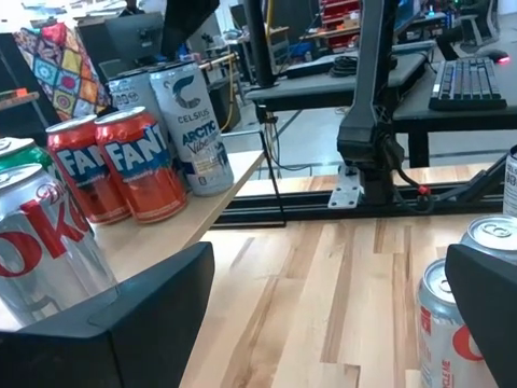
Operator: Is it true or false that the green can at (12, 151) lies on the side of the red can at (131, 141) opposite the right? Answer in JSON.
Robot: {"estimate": "true"}
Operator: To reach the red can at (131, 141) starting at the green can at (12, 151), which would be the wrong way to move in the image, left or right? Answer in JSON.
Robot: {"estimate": "left"}
